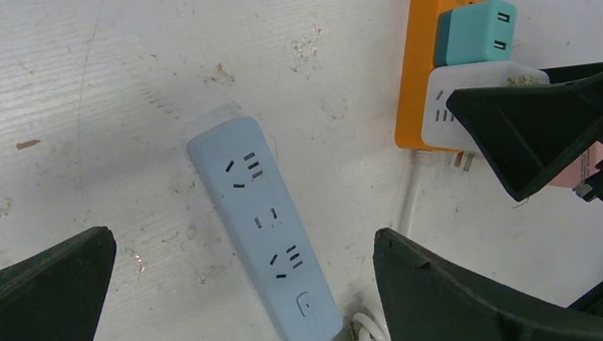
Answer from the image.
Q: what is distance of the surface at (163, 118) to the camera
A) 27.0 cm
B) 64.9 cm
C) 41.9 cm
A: A
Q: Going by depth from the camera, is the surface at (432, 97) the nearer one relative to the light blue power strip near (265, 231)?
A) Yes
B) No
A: B
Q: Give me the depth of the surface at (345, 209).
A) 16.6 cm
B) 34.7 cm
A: B
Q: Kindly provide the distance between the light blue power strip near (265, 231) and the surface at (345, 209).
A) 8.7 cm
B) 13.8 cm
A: A
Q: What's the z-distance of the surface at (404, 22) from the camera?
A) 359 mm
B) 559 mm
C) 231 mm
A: A
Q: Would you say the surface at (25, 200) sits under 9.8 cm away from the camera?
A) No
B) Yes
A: A
